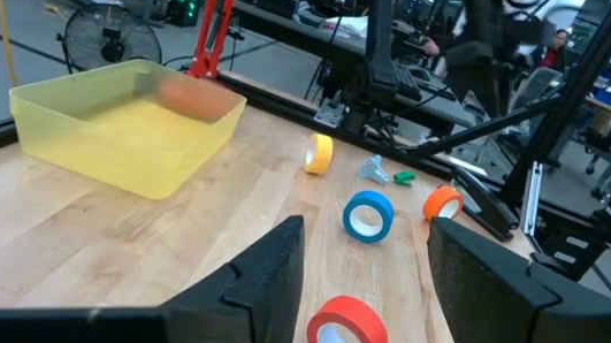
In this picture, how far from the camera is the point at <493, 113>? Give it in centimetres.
It's 52.5 centimetres away.
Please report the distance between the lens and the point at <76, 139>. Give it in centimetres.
Roughly 39.7 centimetres from the viewpoint.
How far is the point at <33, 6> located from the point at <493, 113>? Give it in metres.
Around 4.345 metres, point to point.
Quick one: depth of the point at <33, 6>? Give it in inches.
Approximately 139.5 inches.
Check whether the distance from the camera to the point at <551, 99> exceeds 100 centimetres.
nope
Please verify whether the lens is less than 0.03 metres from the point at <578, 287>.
nope
